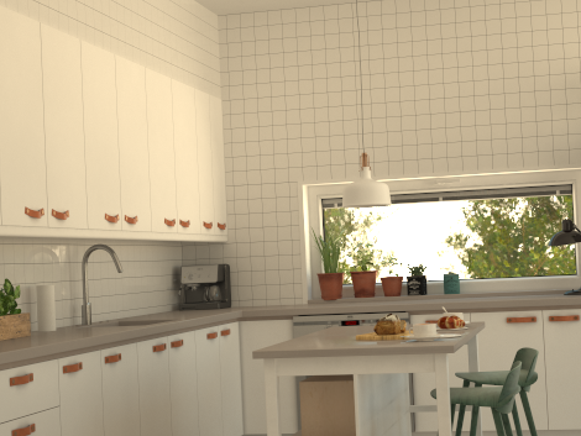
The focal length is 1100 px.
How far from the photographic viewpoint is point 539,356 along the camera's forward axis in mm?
6294

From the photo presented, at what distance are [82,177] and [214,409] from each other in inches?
66.8

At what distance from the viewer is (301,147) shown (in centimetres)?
727

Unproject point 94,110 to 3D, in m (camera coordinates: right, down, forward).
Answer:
(-0.96, -0.53, 5.45)

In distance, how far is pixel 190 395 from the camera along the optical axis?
232 inches

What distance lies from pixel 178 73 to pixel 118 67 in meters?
0.93

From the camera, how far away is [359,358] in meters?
4.25

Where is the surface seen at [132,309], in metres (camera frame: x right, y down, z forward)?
(-0.94, 0.55, 6.61)

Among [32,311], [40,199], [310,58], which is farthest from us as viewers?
[310,58]

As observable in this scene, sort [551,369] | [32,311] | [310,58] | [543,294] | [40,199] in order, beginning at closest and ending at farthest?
[40,199], [32,311], [551,369], [543,294], [310,58]

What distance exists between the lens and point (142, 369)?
5271 millimetres

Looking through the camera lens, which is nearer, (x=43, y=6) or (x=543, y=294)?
(x=43, y=6)

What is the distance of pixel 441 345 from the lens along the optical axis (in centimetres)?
414

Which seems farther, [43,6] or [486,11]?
[486,11]

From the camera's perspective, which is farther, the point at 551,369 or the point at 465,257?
the point at 465,257

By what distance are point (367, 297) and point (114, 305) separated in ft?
5.58

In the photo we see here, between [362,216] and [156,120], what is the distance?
174 centimetres

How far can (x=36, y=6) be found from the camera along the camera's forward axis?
4.94m

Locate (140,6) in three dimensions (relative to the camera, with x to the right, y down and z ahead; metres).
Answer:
(-0.83, -1.17, 6.12)

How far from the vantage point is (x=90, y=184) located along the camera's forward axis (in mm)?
5361

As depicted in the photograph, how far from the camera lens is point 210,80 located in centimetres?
724

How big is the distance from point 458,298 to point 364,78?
5.12ft

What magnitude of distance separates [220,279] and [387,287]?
1.09 m
